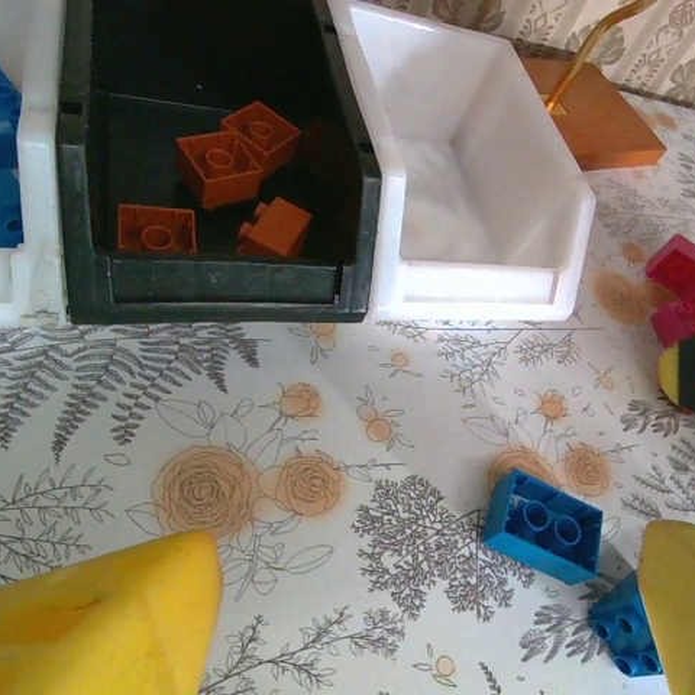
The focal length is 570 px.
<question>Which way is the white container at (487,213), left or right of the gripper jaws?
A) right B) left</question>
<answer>A</answer>
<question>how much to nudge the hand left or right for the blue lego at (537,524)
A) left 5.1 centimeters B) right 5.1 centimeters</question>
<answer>B</answer>
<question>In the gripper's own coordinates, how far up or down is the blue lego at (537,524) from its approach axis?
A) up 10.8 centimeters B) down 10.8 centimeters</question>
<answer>B</answer>
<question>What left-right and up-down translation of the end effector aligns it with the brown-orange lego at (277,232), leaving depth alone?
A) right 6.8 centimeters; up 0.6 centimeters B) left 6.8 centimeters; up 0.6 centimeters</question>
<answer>B</answer>
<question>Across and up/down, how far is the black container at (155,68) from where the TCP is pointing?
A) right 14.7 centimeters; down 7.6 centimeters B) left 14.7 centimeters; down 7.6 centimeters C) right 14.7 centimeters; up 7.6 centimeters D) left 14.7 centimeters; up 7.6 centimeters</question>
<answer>D</answer>
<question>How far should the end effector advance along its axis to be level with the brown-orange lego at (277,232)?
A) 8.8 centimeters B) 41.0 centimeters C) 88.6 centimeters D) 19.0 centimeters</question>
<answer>D</answer>
